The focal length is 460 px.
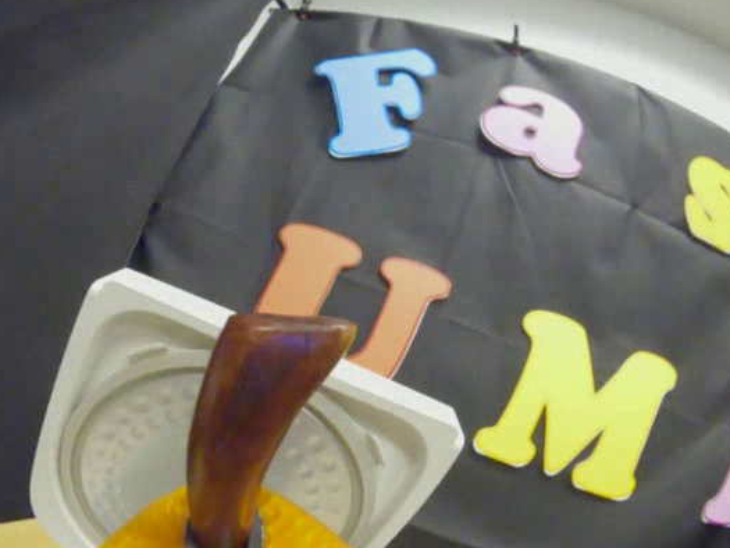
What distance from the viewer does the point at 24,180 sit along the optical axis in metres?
0.497

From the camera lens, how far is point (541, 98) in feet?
2.815

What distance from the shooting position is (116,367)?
0.167 meters

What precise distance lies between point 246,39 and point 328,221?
21.65 inches

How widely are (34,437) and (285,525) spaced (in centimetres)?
78.5

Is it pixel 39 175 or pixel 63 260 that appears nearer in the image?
pixel 39 175

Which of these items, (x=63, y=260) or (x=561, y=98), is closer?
(x=63, y=260)

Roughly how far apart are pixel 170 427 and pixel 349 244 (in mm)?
622

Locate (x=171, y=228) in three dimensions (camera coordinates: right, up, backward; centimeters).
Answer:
(-33.8, 9.6, -73.6)

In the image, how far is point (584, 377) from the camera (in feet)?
2.246

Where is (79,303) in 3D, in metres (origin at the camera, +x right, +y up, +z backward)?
(-0.472, -0.052, -0.634)

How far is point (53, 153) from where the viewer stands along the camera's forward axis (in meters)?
0.529

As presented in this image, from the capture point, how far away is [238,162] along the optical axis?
0.796 meters

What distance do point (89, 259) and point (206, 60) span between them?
19.70 inches

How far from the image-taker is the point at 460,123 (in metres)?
0.845

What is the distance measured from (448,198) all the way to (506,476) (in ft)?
1.779

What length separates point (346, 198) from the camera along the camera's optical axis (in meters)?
0.802

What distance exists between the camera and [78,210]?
59.4 cm

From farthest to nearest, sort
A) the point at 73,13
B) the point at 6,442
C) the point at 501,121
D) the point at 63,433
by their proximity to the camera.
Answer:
1. the point at 501,121
2. the point at 6,442
3. the point at 73,13
4. the point at 63,433

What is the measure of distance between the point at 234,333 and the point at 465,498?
27.19 inches

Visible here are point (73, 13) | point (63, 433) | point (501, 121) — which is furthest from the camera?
point (501, 121)

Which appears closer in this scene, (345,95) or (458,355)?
(458,355)

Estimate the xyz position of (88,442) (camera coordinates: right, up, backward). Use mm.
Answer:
(-122, -89, -161)
